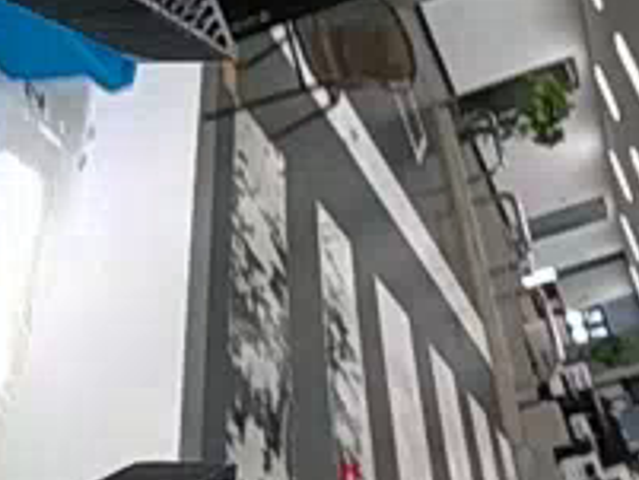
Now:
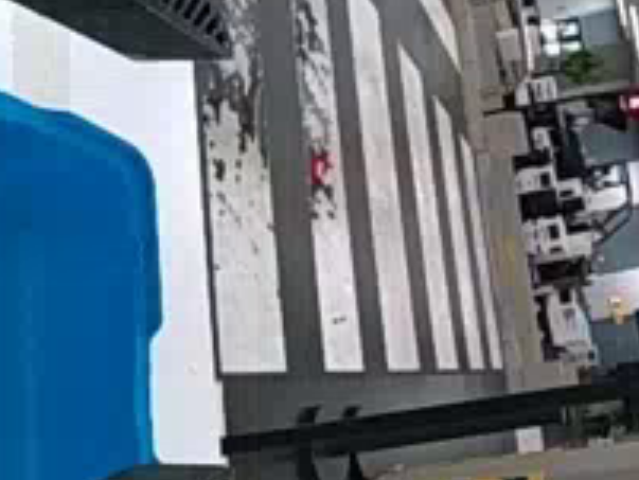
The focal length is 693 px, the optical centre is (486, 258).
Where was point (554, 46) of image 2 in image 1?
[582, 333]
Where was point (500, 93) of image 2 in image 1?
[534, 384]
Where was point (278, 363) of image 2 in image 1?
out of view
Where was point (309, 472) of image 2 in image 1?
out of view
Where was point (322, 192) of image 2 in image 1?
out of view
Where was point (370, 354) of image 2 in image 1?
out of view
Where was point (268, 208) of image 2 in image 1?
out of view
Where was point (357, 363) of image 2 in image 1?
out of view
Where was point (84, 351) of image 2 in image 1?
out of view
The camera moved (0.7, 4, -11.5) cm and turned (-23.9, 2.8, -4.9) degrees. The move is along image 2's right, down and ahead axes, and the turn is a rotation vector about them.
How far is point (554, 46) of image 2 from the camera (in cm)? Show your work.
Same point in image 1: (582, 333)
Lens distortion: small
Corrected for the turn = (582, 333) rotated by (23.9, -2.8, 4.9) degrees = (556, 44)
Parallax in x = 556 - 554 = 2 px, too small to triangulate
Depth ≈ 747.3 cm
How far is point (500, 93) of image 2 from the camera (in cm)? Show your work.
Same point in image 1: (534, 384)
Lens distortion: small
Corrected for the turn = (534, 384) rotated by (23.9, -2.8, 4.9) degrees = (502, 93)
Parallax in x = 502 - 500 = 2 px, too small to triangulate
Depth ≈ 720.0 cm
